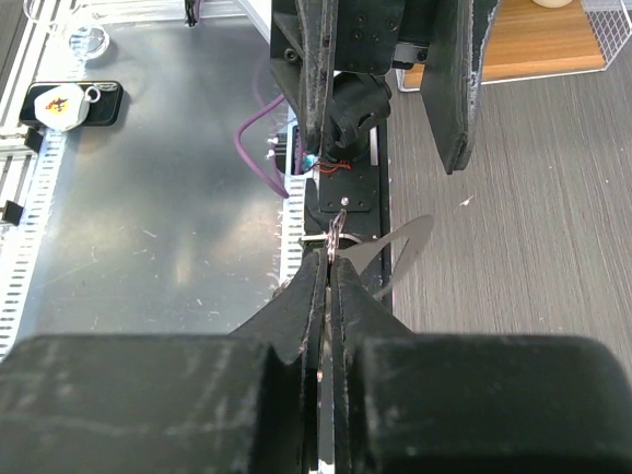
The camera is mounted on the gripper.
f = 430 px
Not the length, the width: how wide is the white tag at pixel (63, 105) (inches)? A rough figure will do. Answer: Maybe 4 inches.
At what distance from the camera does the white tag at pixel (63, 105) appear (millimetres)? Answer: Close to 599 millimetres.
